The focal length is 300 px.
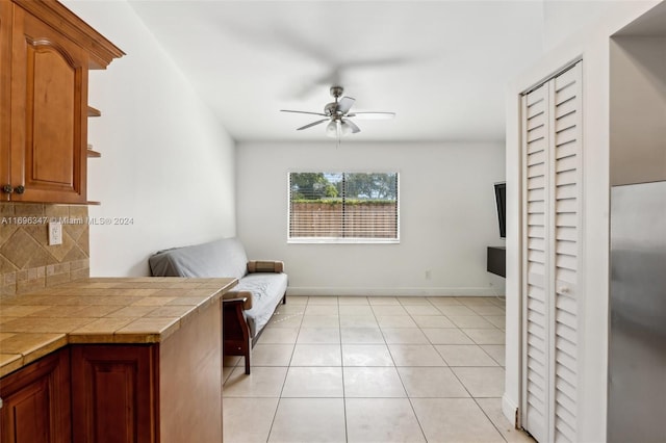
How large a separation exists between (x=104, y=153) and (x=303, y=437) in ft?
6.33

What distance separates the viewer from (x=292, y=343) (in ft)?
9.35

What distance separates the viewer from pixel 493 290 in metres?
4.68

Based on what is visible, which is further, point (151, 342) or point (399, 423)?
point (399, 423)

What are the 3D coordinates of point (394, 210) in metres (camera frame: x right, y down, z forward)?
(0.99, -0.17, 4.80)

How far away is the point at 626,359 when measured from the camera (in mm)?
1062

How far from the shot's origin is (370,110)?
3443mm

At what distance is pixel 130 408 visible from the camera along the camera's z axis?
85 cm

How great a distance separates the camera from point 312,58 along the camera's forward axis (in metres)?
2.36

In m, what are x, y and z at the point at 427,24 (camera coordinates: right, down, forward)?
(0.63, -1.31, 2.00)

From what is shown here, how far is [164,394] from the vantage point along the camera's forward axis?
0.89 m

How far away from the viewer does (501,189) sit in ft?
13.5

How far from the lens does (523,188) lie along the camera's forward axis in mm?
1630

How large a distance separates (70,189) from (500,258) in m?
4.45

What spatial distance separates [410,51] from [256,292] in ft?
8.16

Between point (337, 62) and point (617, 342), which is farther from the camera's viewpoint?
point (337, 62)

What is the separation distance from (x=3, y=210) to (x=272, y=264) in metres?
3.01

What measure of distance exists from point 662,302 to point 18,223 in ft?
7.58

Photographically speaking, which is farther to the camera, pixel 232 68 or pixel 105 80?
pixel 232 68

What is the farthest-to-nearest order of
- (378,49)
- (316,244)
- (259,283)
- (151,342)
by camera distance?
(316,244) > (259,283) > (378,49) > (151,342)

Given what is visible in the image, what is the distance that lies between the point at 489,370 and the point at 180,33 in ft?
11.2

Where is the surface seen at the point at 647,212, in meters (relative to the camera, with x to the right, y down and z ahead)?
(1.02, -0.03, 0.97)

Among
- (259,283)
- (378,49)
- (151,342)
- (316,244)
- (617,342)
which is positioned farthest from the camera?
(316,244)
